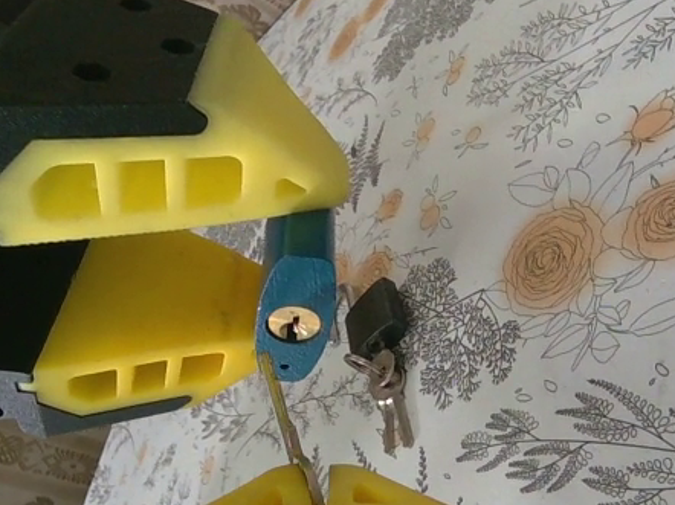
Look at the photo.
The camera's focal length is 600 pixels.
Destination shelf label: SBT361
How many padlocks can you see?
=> Two padlocks
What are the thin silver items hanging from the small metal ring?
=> They are keys.
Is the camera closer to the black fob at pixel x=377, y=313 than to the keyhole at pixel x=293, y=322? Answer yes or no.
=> no
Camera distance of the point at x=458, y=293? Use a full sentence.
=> The camera's distance to the point at x=458, y=293 comes out to 24.1 cm.
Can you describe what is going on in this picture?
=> Yellow and black gripper fingers hold a blue padlock above a flower-patterned cloth, with a small black padlock and its keys lying nearby and a thin strip held by yellow fingertips at the bottom.
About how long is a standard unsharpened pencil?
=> A standard unsharpened pencil is about 19 centimetres long.
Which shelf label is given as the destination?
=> The destination shelf label is SBT361.
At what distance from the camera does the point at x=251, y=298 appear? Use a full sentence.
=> From the lens, the point at x=251, y=298 is about 14.1 cm away.
